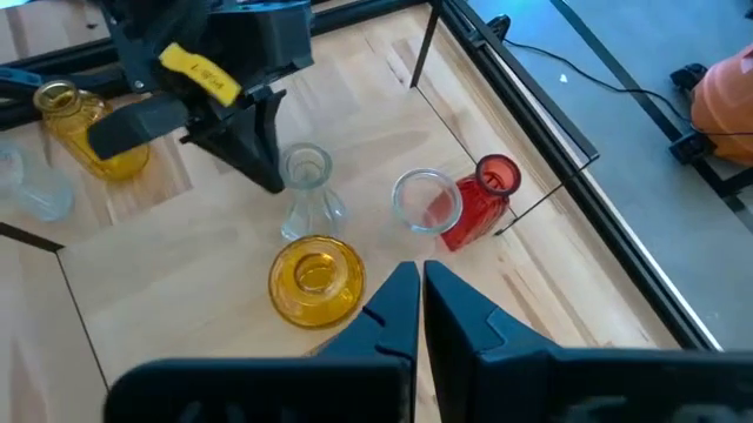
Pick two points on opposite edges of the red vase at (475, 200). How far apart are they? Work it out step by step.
True size ≈ 5.2 cm
Opposite edges: (457, 182), (497, 222)
Size in pixels = sqrt((497 - 457)^2 + (222 - 182)^2) = 57 px
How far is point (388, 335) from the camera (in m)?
0.064
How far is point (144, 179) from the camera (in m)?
0.426
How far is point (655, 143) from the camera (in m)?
1.619
